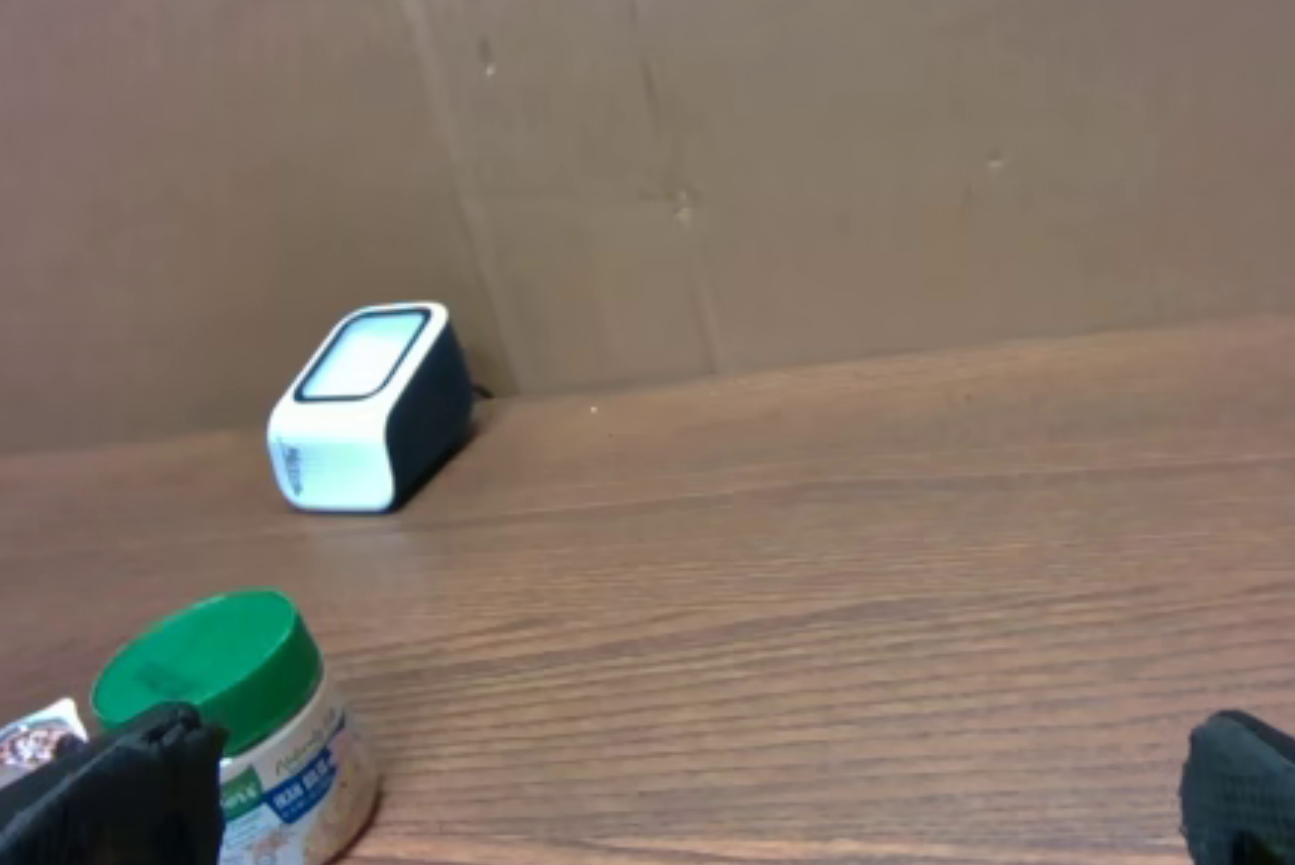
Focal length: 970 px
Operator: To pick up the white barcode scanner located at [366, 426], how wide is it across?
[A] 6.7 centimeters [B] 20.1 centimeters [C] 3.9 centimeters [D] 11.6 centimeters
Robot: D
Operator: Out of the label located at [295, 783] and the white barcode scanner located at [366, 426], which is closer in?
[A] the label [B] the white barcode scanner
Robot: A
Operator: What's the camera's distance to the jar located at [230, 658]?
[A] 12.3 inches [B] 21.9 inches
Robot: A
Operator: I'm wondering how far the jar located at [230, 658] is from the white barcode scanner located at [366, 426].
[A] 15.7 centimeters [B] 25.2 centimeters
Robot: B
